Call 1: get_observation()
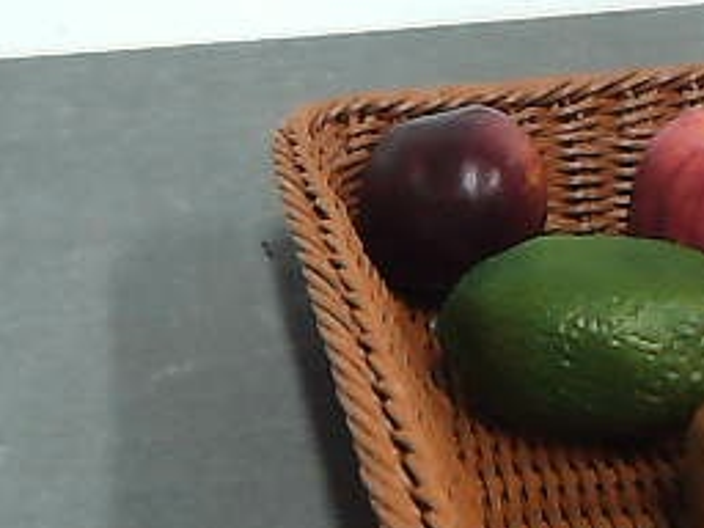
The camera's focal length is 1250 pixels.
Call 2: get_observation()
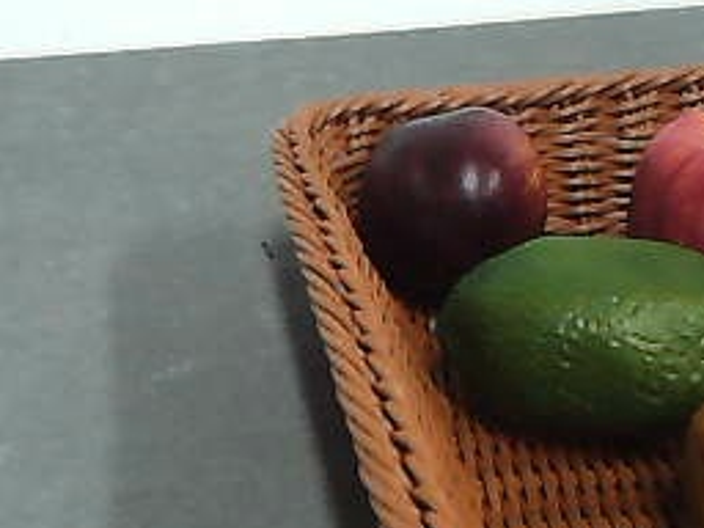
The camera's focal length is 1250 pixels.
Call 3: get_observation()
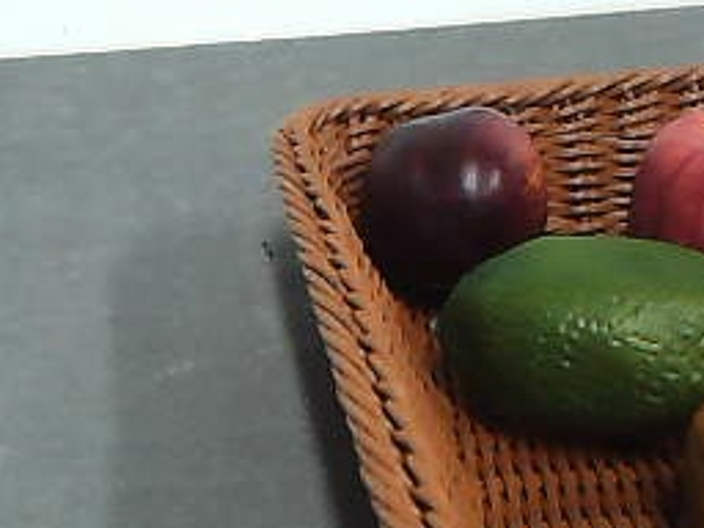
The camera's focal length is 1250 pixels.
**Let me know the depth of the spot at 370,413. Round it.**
27 cm

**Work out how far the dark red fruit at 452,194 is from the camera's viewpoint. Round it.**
39 cm

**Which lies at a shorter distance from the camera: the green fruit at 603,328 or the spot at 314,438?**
The green fruit at 603,328

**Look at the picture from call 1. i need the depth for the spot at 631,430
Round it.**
33 cm

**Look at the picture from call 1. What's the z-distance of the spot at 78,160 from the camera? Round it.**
57 cm

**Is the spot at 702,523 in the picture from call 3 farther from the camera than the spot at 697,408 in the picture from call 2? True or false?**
False

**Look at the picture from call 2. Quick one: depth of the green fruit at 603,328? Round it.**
32 cm

